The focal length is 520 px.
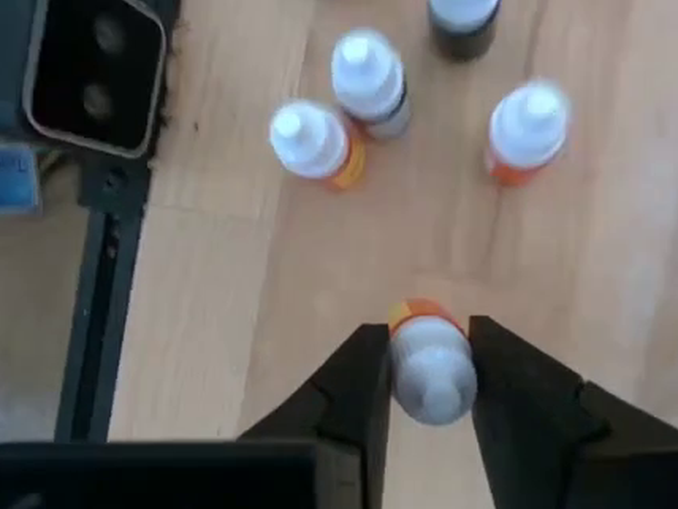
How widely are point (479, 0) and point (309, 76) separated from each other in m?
0.06

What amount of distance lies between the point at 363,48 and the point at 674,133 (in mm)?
94

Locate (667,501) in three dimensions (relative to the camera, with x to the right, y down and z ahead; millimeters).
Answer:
(28, 21, 41)

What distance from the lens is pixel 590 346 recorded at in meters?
0.14

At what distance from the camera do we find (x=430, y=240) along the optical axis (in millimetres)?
154

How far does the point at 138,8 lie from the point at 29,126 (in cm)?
4.8

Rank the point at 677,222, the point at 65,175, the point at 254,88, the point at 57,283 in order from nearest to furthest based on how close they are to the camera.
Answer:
the point at 677,222
the point at 254,88
the point at 57,283
the point at 65,175

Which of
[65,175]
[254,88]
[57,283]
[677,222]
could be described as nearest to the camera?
[677,222]

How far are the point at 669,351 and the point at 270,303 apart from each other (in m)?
0.12

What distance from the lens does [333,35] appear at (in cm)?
15.8

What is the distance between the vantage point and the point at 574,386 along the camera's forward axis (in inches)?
2.80

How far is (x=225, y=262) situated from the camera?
0.550 ft

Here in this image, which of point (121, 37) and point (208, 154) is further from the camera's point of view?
point (208, 154)

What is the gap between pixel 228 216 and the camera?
167 millimetres

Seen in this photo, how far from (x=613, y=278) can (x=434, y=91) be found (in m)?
0.08

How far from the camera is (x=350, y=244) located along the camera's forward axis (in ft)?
0.52

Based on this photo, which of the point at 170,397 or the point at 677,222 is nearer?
the point at 677,222

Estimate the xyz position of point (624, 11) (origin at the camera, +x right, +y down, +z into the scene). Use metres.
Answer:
(0.082, -0.070, 0.139)

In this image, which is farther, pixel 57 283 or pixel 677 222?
pixel 57 283

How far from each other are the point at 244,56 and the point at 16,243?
36.1 centimetres

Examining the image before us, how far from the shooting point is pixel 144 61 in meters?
0.15

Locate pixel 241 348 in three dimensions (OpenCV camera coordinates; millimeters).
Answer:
(-31, 30, 167)

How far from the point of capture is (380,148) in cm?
15.6
